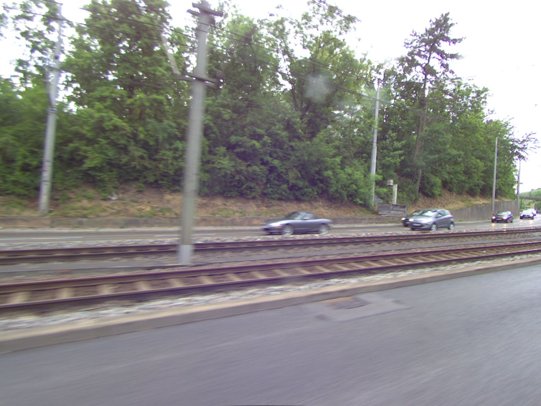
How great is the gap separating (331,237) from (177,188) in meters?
11.2

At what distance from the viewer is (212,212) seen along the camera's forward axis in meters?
20.9

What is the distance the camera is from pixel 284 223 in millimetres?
16654

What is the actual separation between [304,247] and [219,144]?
44.3ft

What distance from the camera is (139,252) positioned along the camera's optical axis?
8.99 metres

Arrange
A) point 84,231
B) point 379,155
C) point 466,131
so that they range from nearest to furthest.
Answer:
point 84,231
point 379,155
point 466,131

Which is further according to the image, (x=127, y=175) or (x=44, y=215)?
(x=127, y=175)

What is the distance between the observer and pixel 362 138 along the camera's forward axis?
34.9 m

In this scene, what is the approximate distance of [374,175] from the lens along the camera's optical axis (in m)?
29.8

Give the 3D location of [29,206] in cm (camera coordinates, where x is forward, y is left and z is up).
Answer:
(1704, 1241, -19)

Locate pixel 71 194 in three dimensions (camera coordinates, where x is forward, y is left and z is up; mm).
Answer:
(18153, 10926, 472)

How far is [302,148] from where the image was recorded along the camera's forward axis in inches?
953

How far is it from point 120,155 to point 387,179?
2351 cm

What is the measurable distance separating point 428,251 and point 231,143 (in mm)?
16245

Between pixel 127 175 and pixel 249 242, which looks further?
pixel 127 175

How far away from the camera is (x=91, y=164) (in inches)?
741

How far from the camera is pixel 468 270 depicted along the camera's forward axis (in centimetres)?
801

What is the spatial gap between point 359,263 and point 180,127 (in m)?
15.7

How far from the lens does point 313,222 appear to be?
17.1 metres

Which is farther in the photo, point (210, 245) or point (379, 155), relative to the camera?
point (379, 155)

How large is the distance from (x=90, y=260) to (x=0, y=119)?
14.6 meters

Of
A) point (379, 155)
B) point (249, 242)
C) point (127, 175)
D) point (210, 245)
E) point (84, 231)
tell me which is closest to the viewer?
point (210, 245)

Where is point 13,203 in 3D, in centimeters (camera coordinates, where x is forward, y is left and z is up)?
(1666, 1295, -3)
